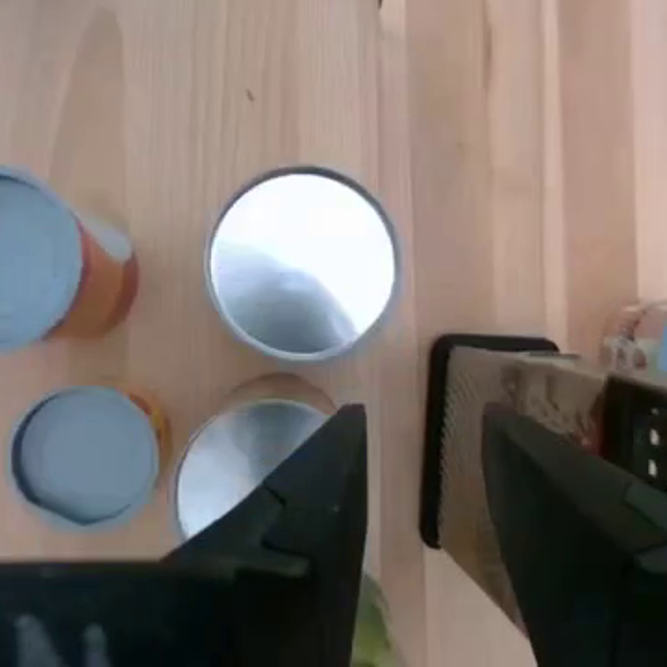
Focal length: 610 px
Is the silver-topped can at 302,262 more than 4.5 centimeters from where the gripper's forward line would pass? Nope.
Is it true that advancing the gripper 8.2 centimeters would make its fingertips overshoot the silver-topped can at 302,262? Nope.
